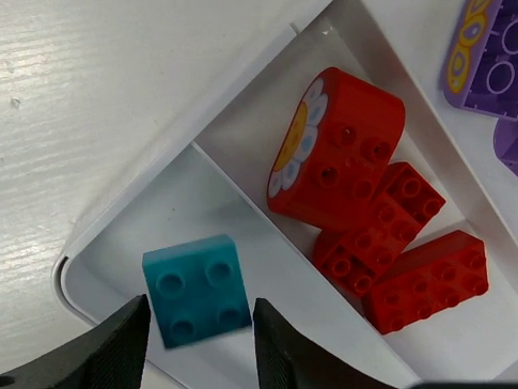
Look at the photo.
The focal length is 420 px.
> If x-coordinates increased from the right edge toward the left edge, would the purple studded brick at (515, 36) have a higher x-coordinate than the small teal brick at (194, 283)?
no
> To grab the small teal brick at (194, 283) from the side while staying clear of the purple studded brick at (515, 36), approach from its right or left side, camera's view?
left
